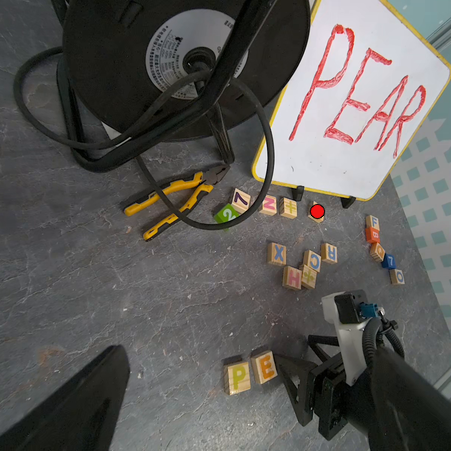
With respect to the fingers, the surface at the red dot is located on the right.
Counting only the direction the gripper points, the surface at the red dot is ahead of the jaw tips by 387 millimeters.
